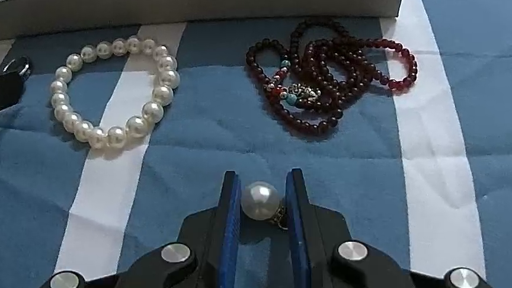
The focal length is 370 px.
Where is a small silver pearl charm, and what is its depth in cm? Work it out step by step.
Pixel: (259, 199)
Edge pixels: (255, 220), (265, 182)
Size in the image = √((265 − 255)² + (220 − 182)²) = 39 px
Actual size ≈ 1.3 cm
Distance from the camera = focal length × actual size / size in the image = 370 × 1.3 / 39 = 12.3 cm
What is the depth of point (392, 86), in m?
0.15
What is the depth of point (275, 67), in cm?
16.6
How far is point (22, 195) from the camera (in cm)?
13.3
